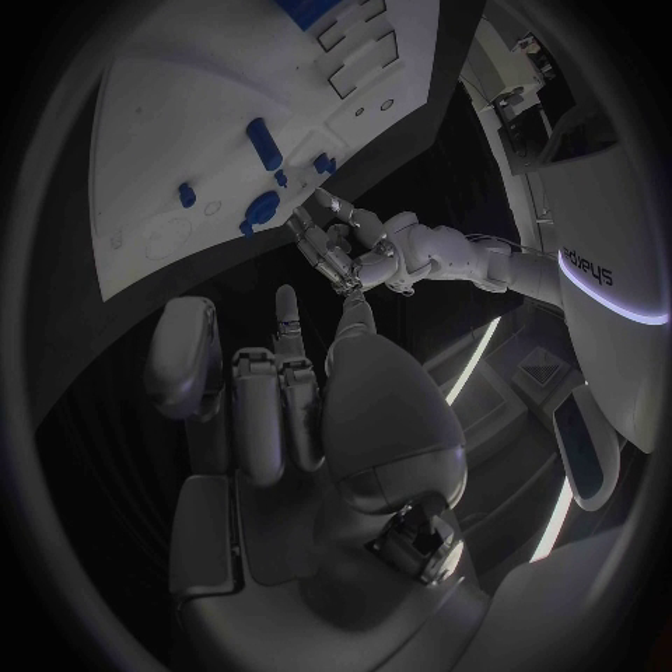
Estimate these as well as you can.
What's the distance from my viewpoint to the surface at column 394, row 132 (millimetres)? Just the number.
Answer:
295
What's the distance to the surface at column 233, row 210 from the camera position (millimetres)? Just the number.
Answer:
220
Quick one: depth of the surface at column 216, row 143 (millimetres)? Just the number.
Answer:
99
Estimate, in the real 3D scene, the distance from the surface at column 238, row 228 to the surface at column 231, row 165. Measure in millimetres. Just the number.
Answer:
160
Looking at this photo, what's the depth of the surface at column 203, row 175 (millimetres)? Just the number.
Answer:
118
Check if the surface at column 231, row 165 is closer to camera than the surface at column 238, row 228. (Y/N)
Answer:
Y.
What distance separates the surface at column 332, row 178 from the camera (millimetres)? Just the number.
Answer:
361
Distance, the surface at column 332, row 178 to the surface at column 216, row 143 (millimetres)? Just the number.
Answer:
319
